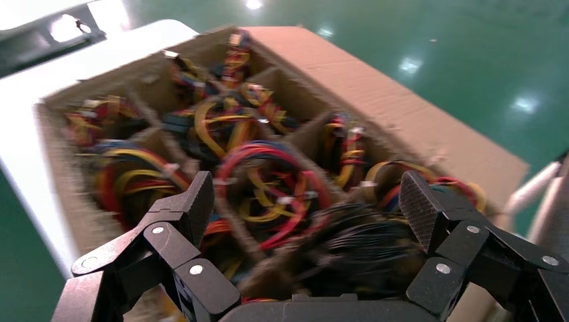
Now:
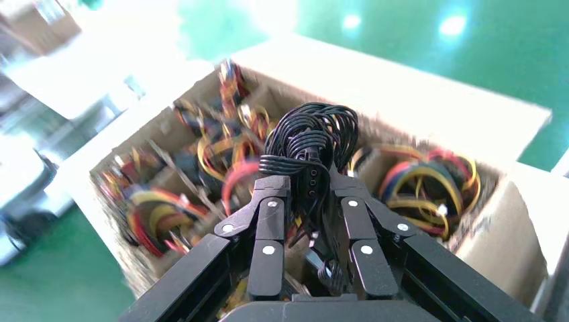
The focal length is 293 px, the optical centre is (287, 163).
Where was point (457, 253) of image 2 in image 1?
hidden
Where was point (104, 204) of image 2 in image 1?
[61, 147]
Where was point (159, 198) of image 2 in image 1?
[143, 158]
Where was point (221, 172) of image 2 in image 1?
[219, 144]
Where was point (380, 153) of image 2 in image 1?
[395, 165]
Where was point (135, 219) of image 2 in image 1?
[106, 175]
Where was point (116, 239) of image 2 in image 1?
[74, 194]
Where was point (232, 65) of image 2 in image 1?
[248, 31]
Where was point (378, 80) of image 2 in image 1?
[391, 93]
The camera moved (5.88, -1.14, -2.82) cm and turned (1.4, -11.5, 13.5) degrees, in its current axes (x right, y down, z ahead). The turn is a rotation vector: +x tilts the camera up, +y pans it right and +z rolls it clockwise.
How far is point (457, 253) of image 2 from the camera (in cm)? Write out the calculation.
Match in image 1: hidden, so can't triangulate
Depth by eye ≈ 20.4 cm
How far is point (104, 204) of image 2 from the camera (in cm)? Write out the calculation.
Match in image 1: (61, 147)
Lens distortion: small
Corrected for the turn = (61, 147) rotated by (-1.4, 11.5, -13.5) degrees = (146, 196)
Parallax in x = 146 − 104 = 42 px
Pixels from centre = 146 − 287 = -141 px
Depth = (focal length × move right − pixels from centre × move ahead) / parallax = (293 × 5.88 − (-141) × (-2.82)) / 42 = (1722.84 − 397.62) / 42 = 1325.22 / 42 = 31.6 cm
